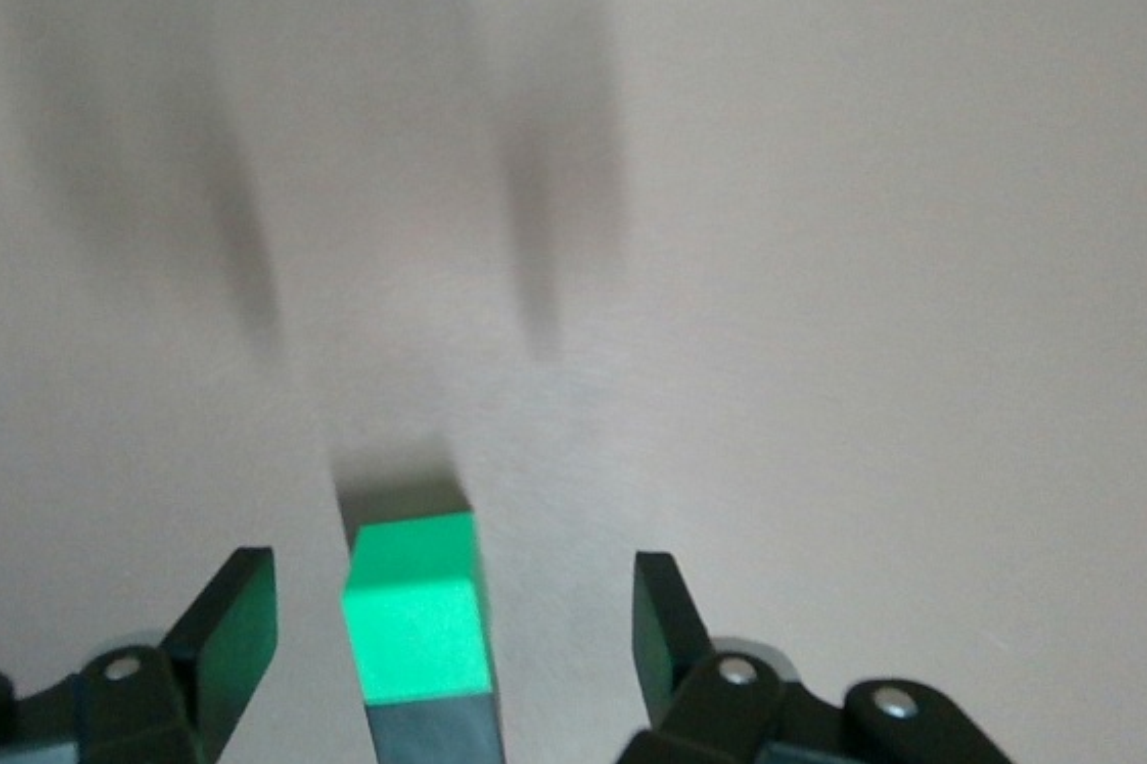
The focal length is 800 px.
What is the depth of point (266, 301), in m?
0.205
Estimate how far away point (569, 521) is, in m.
0.224
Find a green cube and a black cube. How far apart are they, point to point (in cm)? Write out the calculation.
Green cube: pixel (418, 624), depth ~ 17.9 cm
Black cube: pixel (440, 746), depth ~ 18.7 cm
Gap in the image plane ~ 3.3 cm
Depth gap = 18.7 - 17.9 = 0.8 cm
Straight-line distance = sqrt(gap in the image plane**2 + depth gap**2) = sqrt(3.3**2 + 0.8**2) = 3.4 cm
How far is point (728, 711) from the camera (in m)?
0.101
